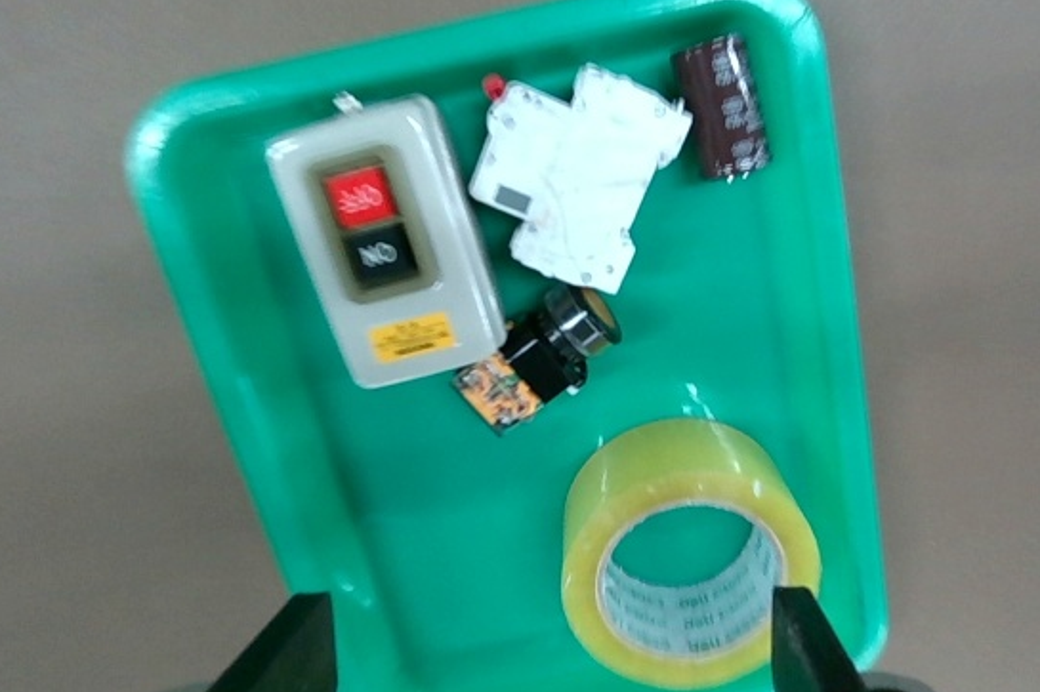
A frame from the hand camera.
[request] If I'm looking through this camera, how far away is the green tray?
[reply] 34.8 centimeters
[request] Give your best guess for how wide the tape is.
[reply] 10.6 centimeters
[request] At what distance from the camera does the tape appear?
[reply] 33.9 centimeters
